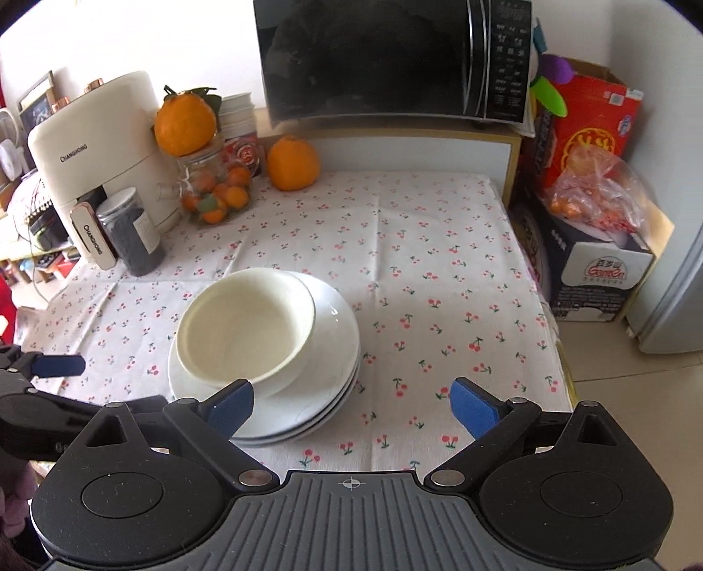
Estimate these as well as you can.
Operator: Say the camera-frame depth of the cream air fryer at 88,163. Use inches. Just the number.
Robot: 13.1
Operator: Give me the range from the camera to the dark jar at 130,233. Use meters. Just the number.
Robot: 0.378
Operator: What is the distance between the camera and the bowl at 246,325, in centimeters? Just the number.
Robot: 28.1
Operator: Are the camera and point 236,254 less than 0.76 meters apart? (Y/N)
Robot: Y.
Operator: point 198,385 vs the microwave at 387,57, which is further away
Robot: microwave at 387,57
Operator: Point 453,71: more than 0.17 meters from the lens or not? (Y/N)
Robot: Y.
